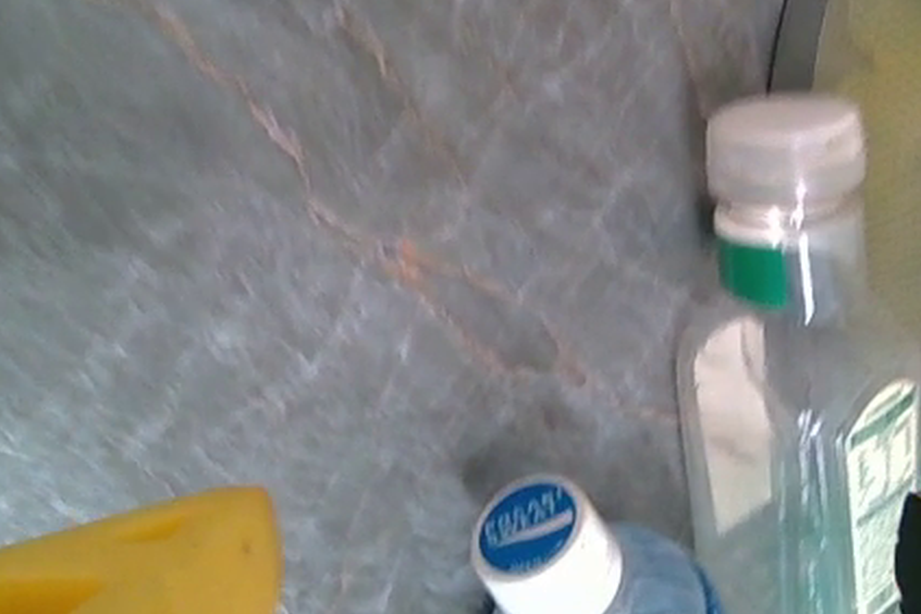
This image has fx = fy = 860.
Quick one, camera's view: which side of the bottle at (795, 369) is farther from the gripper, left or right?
right
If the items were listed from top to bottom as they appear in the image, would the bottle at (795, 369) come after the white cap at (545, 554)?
no
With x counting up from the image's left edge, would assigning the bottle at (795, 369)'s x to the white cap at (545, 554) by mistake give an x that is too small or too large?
too large
